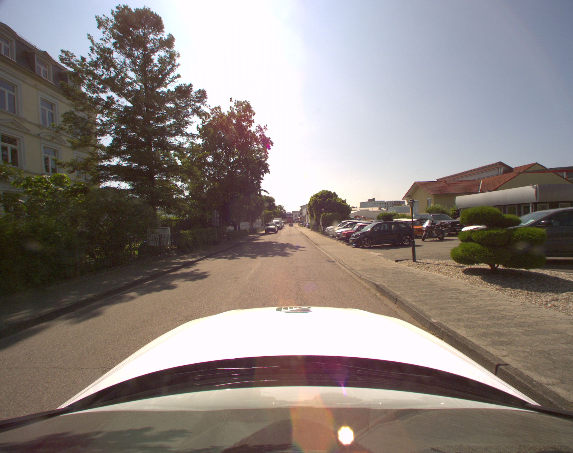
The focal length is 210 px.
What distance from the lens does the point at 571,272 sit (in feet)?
16.6

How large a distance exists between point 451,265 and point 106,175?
16.6m

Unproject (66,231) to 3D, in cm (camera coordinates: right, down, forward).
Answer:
(-689, 19, 661)

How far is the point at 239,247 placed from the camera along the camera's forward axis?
17.0 metres

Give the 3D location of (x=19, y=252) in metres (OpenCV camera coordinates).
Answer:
(-6.67, 0.67, 5.27)

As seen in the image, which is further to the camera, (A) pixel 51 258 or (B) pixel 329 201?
(B) pixel 329 201

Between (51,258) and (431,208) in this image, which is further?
(431,208)

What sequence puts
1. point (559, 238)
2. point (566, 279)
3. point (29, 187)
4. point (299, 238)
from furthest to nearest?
point (299, 238), point (29, 187), point (559, 238), point (566, 279)

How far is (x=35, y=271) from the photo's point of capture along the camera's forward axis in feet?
18.5

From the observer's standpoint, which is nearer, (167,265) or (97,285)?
(97,285)

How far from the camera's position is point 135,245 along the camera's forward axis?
9.57 metres

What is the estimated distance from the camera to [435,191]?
2856 centimetres

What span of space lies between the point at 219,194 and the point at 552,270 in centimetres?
1947

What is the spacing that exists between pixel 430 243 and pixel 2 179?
19.0m

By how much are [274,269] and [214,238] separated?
11905 millimetres

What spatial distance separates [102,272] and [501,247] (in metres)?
11.9

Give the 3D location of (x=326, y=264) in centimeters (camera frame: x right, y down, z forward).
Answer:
(142, 152, 838)

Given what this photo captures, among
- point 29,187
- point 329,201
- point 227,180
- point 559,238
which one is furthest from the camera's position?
point 329,201

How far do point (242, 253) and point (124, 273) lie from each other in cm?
585

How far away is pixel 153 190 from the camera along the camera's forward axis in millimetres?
11517

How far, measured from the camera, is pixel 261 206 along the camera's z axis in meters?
38.5

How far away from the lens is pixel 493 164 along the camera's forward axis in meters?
29.9

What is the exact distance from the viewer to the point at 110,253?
9.05 m
